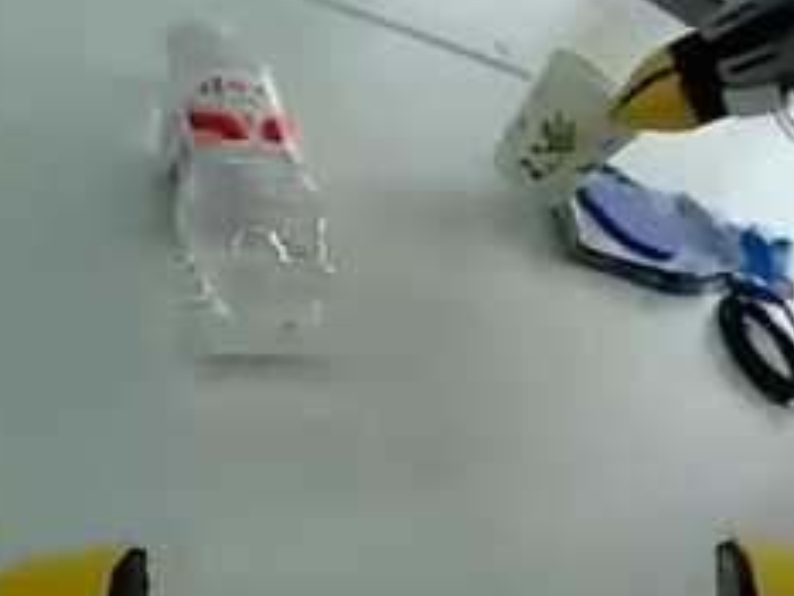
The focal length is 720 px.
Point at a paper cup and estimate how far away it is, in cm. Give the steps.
Position in the image: (560, 134)
Edges: (529, 190), (604, 76)
Size in pixels = √((604 − 529)² + (190 − 76)²) = 136 px
Actual size ≈ 8.3 cm
Distance from the camera = focal length × actual size ÷ size in pixels = 720 × 8.3 ÷ 136 = 43.9 cm
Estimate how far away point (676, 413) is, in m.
0.42
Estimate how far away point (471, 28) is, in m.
0.67
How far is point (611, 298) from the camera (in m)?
0.47
